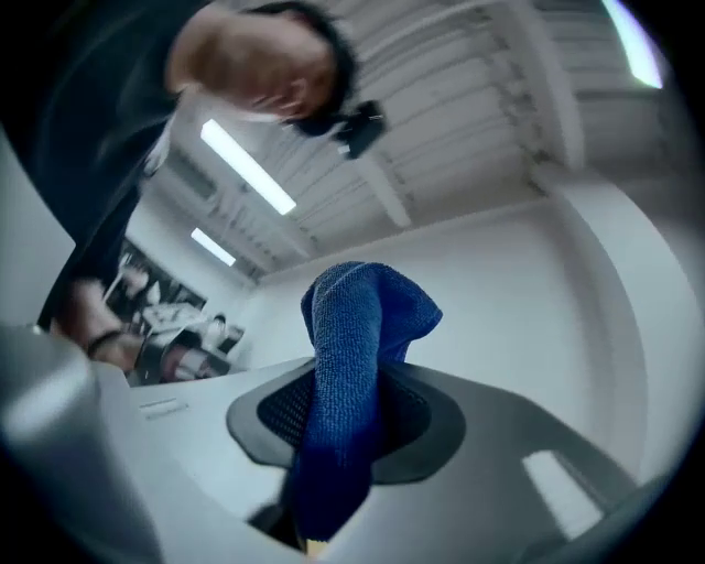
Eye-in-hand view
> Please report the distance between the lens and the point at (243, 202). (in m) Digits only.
2.23
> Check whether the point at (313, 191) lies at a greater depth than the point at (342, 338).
yes
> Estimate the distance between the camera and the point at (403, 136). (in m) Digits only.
1.17
